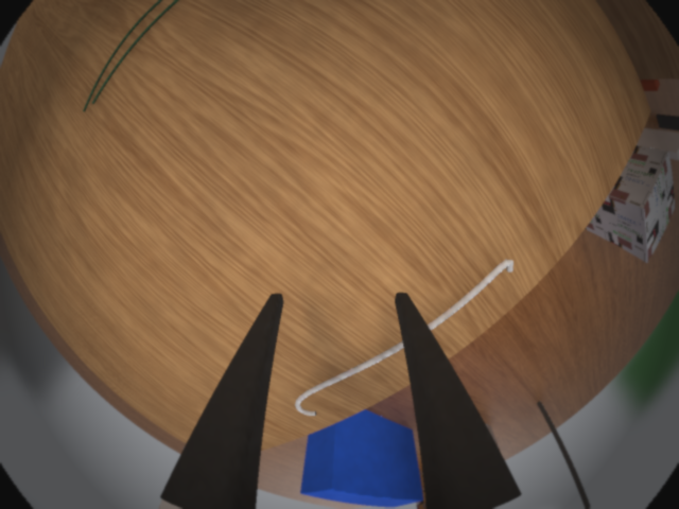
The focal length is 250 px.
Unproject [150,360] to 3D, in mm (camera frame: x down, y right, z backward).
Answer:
(138, -248, -237)

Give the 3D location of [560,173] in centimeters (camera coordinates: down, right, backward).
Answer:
(-6.5, 17.7, -13.4)

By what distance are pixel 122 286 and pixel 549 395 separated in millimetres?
2842

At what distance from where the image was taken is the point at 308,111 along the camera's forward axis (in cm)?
13.3

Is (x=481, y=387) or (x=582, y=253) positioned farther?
(x=481, y=387)

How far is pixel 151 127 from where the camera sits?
0.439 ft

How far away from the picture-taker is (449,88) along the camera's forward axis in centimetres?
12.2

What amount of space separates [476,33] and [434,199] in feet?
0.425

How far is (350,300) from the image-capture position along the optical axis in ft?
0.600

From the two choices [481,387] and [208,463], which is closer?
[208,463]

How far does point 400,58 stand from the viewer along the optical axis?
11.6 cm

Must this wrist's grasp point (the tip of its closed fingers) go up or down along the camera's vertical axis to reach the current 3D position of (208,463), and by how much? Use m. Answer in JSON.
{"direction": "down", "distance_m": 0.044}

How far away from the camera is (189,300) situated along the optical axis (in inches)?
7.54

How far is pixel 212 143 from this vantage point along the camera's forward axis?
141mm

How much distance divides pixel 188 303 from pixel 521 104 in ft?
1.034

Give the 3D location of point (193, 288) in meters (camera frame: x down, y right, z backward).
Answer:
(0.030, -0.125, -0.186)

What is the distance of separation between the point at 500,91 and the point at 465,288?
5.91 inches

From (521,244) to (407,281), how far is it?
0.100m

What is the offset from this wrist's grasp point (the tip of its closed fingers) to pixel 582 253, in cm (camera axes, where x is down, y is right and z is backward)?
(-2.8, 139.2, -78.7)

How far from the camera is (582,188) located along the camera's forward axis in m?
0.136

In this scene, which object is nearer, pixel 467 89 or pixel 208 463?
pixel 208 463

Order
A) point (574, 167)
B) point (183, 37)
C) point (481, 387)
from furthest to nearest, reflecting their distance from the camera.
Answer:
point (481, 387) → point (574, 167) → point (183, 37)

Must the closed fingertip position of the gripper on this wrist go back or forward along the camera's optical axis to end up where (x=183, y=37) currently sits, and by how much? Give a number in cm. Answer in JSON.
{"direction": "back", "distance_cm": 3.4}

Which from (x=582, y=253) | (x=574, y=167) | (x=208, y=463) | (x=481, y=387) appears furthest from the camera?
(x=481, y=387)

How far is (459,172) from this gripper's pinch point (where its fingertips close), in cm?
11.2

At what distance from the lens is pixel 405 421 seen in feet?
4.838

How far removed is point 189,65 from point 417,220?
0.198 m
